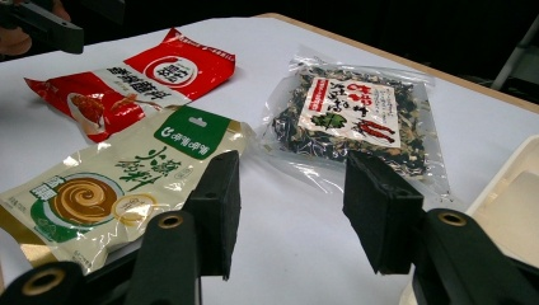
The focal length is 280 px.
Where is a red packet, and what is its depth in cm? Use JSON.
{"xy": [109, 97], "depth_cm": 30.4}
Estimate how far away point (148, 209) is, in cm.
20.5
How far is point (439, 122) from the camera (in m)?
0.314
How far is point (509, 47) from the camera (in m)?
1.608
